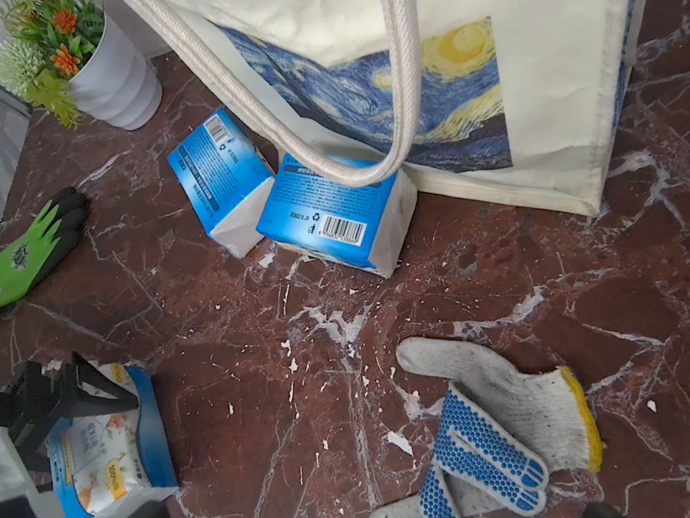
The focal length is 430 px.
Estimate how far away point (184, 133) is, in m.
0.621
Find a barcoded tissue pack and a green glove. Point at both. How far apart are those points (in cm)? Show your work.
Barcoded tissue pack: pixel (340, 223), depth ≈ 39.1 cm
Green glove: pixel (5, 279), depth ≈ 64.6 cm
Offset in the image plane ≈ 52.6 cm
Depth offset = 64.6 − 39.1 = 25.5 cm
Distance = √(offset in the image plane² + depth offset²) = √(52.6² + 25.5²) = 58.5 cm
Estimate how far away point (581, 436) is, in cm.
33.2
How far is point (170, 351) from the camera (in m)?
0.513
